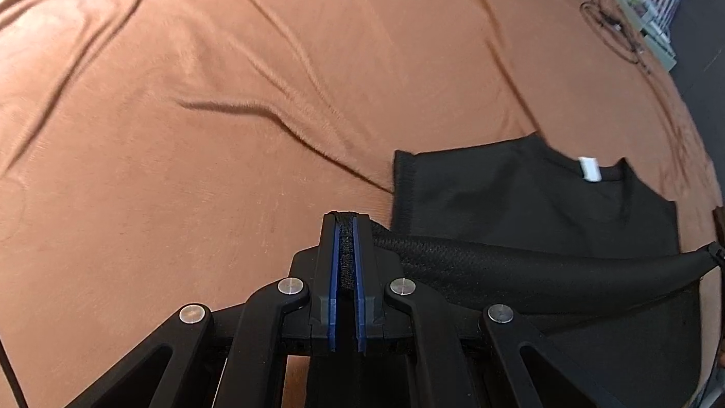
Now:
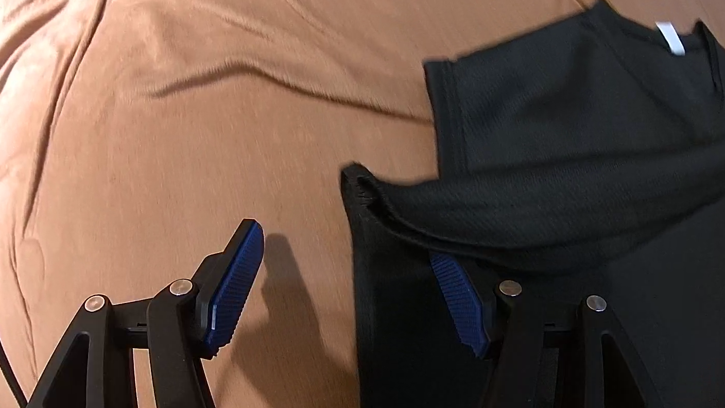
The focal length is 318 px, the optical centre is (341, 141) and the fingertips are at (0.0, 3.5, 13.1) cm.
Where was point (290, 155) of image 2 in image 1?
[288, 187]
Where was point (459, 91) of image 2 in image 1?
[413, 176]
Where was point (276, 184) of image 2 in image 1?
[274, 205]
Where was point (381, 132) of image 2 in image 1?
[355, 190]
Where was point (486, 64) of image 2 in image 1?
[436, 162]
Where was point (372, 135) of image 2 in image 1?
[349, 190]
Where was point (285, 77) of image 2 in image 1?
[297, 131]
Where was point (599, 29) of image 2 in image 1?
[526, 154]
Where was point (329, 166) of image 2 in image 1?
[314, 202]
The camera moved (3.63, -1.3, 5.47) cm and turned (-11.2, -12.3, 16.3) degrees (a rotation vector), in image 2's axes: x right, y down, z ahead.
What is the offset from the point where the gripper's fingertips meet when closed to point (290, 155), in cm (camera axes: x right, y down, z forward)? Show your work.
Same point in image 1: (288, 187)
Lens distortion: small
Corrected for the turn = (288, 187) rotated by (11.2, 12.3, -16.3) degrees = (362, 128)
Disparity in x = 362 − 290 = 72 px
Pixels from centre = 362 − 341 = 21 px
Depth = (focal length × move right − pixels from centre × move ahead) ÷ disparity = (318 × 3.63 − 21 × 5.47) ÷ 72 = (1154.34 − 114.87) ÷ 72 = 1039.47 ÷ 72 = 14.4 cm
Right of the camera = (x − centre x) × depth ÷ focal length = (290 − 341) × 14.4 ÷ 318 = -2.3 cm
Down from the camera = (y − centre y) × depth ÷ focal length = (155 − 141) × 14.4 ÷ 318 = 0.6 cm
From the fingertips = (right, down, depth) − fingertips = (-2.3, 0.6, 14.4) − (0.0, 3.5, 13.1) = (-2.3, -2.9, 1.3) cm
If I closed now, would that point be between the fingertips? no
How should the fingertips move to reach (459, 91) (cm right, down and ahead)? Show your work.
Same point in image 1: (413, 176)
Lens distortion: too large to triangulate
Depth ≈ 13.7 cm
Right of the camera ≈ 5.4 cm
Down from the camera ≈ -2.3 cm
From the fingertips = (right, down, depth) − fingertips = (5.4, -2.3, 13.7) − (0.0, 3.5, 13.1) = (5.4, -5.8, 0.6) cm
If I closed now, would that point be between the fingertips? no
